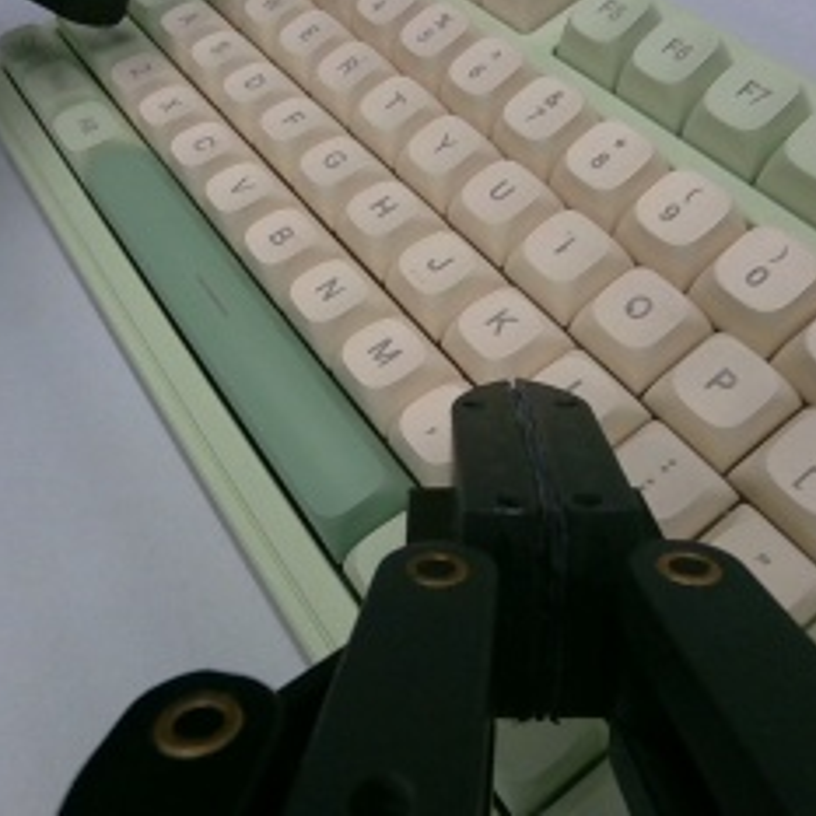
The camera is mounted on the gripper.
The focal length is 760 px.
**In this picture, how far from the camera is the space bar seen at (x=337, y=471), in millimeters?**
I'd estimate 126 millimeters.

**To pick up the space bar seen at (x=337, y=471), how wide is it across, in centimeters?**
Something like 1.7 centimeters.

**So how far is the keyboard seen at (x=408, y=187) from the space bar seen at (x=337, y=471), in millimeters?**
Looks like 67 millimeters.

